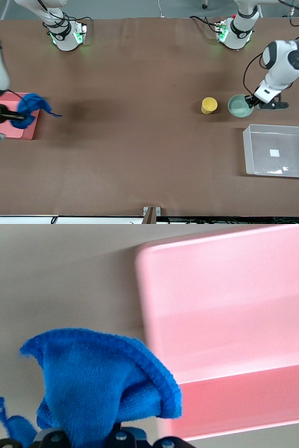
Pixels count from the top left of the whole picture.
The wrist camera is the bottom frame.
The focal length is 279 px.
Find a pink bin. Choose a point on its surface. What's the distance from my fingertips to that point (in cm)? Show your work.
Where the fingertips would meet: pixel (95, 414), depth ~ 16.4 cm
Pink bin: pixel (240, 320), depth ~ 38.6 cm
Forward = object depth - fingertip depth = 38.6 - 16.4 = 22.2 cm
Right of the fingertips ~ 18.8 cm
Down from the fingertips ~ -5.1 cm
Distance = sqrt(forward**2 + right**2 + down**2) = sqrt(22.2**2 + 18.8**2 + (-5.1)**2) = 29.5 cm
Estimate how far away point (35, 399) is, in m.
0.420
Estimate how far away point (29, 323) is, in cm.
37.5
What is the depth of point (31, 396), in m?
0.418
